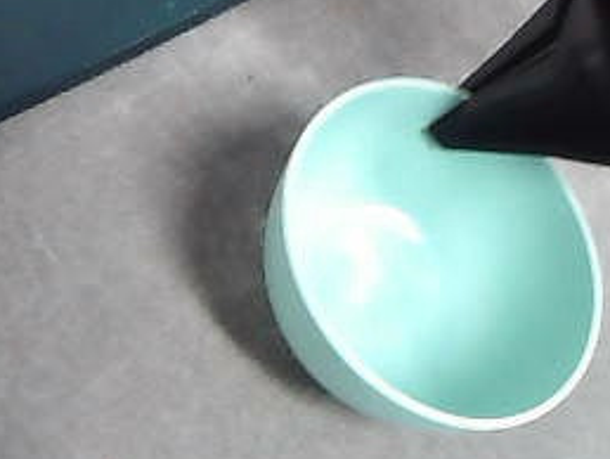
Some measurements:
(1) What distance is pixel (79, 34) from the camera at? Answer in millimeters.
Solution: 388
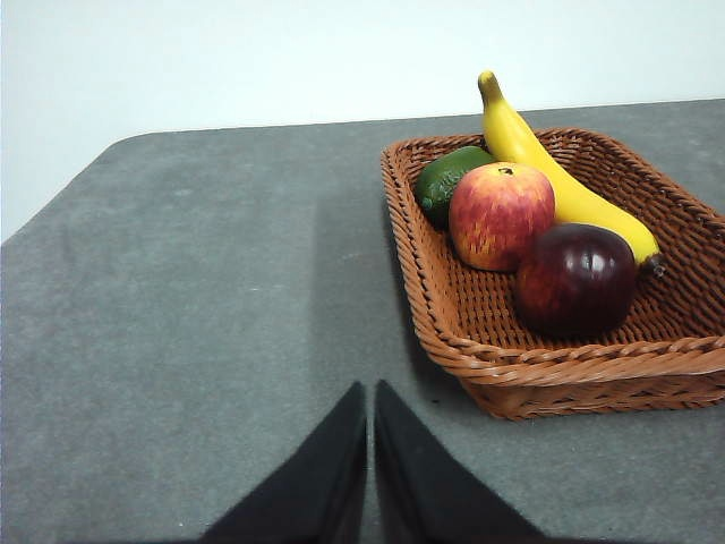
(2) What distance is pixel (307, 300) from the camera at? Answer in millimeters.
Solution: 357
